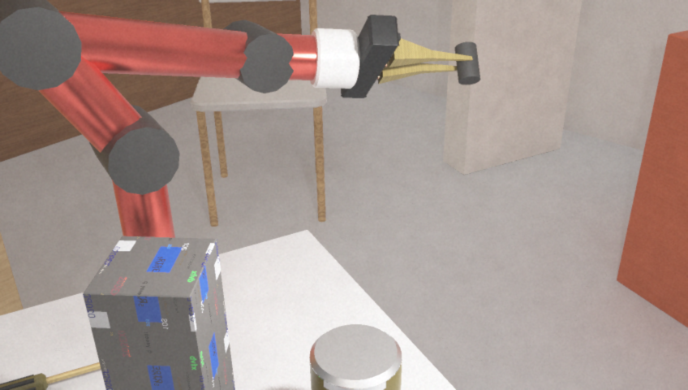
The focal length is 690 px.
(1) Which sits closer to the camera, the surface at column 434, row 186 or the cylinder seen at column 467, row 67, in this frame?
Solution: cylinder seen at column 467, row 67
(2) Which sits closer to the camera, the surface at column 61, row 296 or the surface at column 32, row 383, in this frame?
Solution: surface at column 32, row 383
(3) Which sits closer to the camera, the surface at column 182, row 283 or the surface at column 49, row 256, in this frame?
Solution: surface at column 182, row 283
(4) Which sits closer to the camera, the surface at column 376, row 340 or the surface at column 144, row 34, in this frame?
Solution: surface at column 376, row 340
